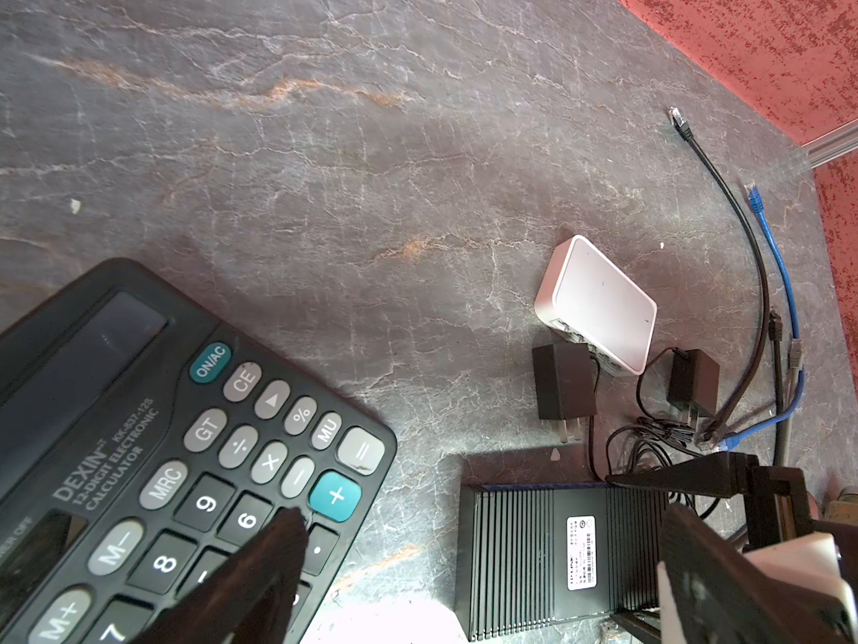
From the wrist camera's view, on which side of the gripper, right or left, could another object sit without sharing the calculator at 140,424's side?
right
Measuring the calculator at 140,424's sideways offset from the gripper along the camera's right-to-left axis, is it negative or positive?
positive
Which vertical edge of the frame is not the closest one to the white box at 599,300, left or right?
left
